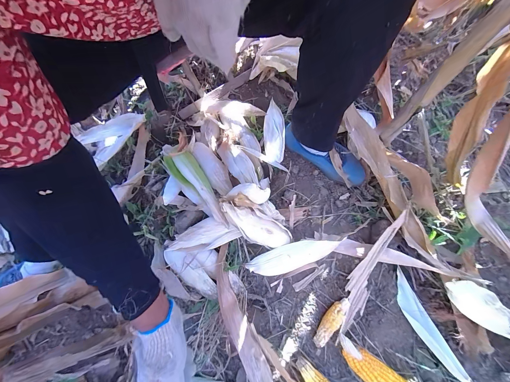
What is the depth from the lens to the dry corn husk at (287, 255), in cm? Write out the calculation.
Edges: (251, 272), (331, 240)
Real span parallel to the image plane ≈ 19.7 cm
Apparent span = sqrt((331 - 251)^2 + (272 - 240)^2) = 86 px
Focal length ≈ 220 px
Depth = focal length * real span / apparent span = 220 * 19.7 / 86 = 50.4 cm
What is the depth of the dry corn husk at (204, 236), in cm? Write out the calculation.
Edges: (165, 249), (242, 235)
Real span parallel to the image plane ≈ 17.5 cm
Apparent span = sqrt((242 - 165)^2 + (249 - 235)^2) = 78 px
Depth = focal length * real span / apparent span = 220 * 17.5 / 78 = 49.4 cm
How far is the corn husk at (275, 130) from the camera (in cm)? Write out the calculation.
Edges: (272, 98), (272, 161)
Real span parallel to the image plane ≈ 17.0 cm
Apparent span = 161 - 98 = 63 px
Depth = focal length * real span / apparent span = 220 * 17.0 / 63 = 59.4 cm
